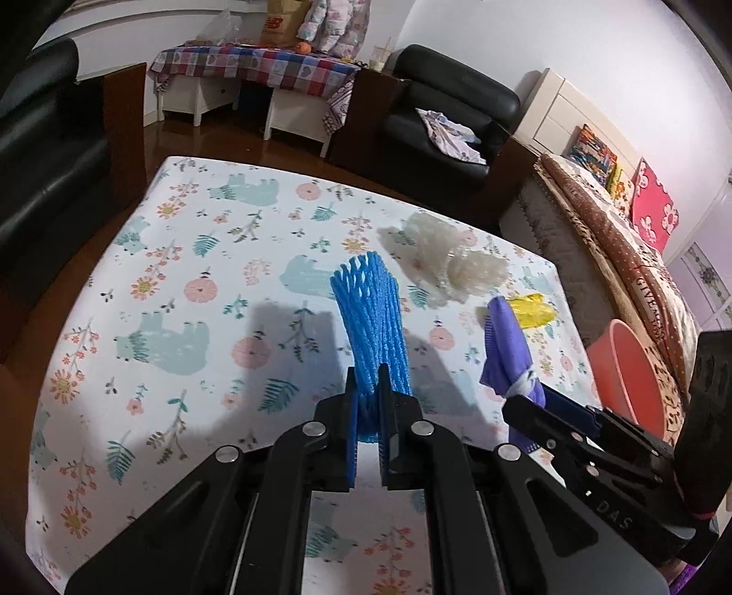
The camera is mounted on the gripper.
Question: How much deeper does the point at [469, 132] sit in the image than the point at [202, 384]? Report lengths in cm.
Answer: ~112.3cm.

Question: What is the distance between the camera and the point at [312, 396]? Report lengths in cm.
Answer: ~15.6cm.

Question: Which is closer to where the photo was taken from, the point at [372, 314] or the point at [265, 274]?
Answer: The point at [372, 314].

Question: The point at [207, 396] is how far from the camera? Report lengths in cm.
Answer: ~13.3cm.

